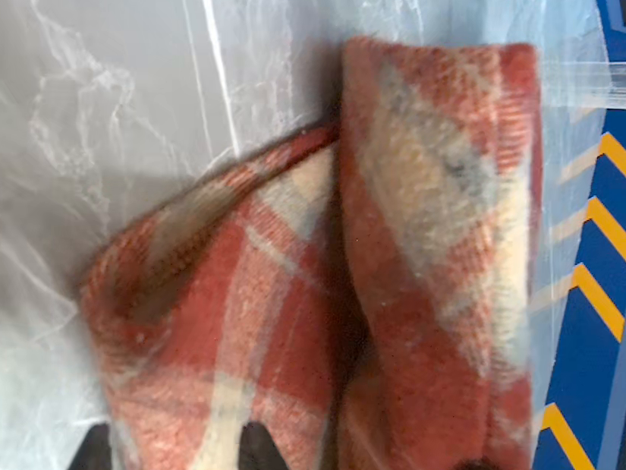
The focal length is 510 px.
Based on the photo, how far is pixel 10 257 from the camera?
0.10 metres

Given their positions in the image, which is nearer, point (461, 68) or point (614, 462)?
point (461, 68)

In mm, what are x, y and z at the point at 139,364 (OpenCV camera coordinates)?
(-42, 29, 121)

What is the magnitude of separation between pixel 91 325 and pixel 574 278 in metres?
0.74

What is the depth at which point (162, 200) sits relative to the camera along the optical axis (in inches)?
5.28

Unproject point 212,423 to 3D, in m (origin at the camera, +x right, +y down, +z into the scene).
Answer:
(-0.028, 0.047, 0.142)

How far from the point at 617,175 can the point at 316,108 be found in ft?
2.25

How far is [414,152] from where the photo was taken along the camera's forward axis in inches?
6.22

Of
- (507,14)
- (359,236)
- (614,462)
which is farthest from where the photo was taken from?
(614,462)

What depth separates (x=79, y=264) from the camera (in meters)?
0.12

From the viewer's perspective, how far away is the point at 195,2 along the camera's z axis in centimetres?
12.9

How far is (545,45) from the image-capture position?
438 mm

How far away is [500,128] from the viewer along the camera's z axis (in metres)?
0.15

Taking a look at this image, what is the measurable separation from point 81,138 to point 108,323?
43 mm

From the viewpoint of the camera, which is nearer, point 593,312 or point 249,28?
point 249,28

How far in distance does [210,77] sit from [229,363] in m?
0.07

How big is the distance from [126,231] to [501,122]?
10.3cm

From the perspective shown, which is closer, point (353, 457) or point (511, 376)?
point (511, 376)

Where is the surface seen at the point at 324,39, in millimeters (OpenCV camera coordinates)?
(3, -67, 185)

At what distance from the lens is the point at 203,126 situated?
0.14 metres

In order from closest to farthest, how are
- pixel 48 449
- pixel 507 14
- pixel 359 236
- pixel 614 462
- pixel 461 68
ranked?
pixel 48 449 → pixel 461 68 → pixel 359 236 → pixel 507 14 → pixel 614 462

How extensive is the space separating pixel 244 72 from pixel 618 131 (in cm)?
74.4

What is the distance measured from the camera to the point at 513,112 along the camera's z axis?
15.1 cm
